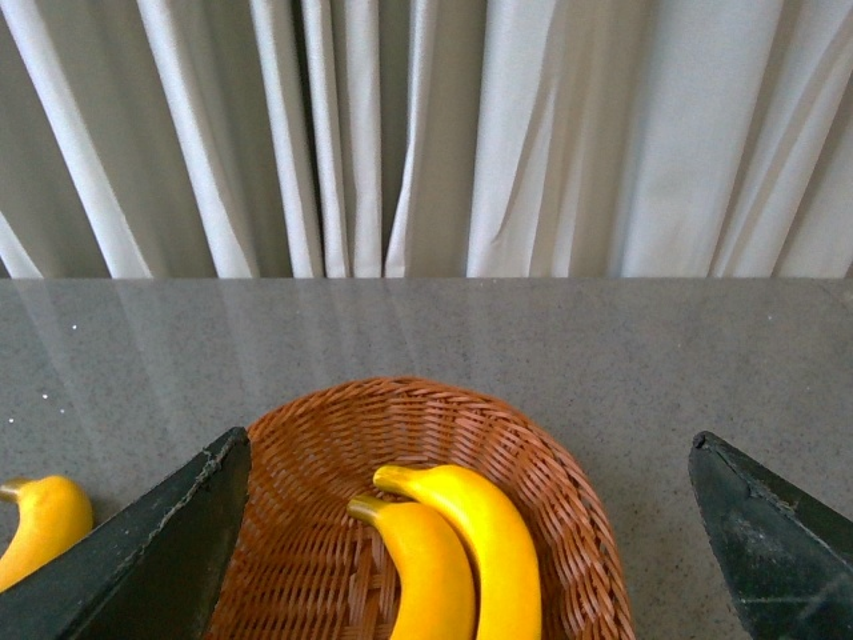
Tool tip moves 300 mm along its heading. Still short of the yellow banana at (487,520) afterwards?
No
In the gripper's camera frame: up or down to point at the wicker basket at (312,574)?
down
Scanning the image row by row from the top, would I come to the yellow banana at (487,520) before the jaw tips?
No
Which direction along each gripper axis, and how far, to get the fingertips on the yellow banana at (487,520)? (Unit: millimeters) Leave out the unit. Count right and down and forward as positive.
26, 182, 134
